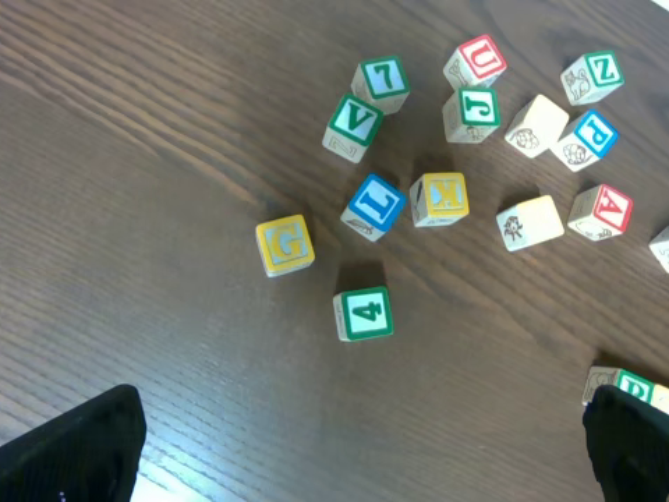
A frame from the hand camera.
Looking at the green-lettered cube at (363, 313), how wide is it?
Options: 2 centimeters | 6 centimeters | 3 centimeters
3 centimeters
For my lab report, what is the width of the yellow-topped cube at (282, 234)?
Options: 24 centimeters | 12 centimeters | 6 centimeters | 3 centimeters
3 centimeters
Give an estimate of the distance between the green-lettered cube at (363, 313) and the yellow-topped cube at (282, 234).
Options: 32 centimeters | 7 centimeters | 15 centimeters | 68 centimeters
7 centimeters
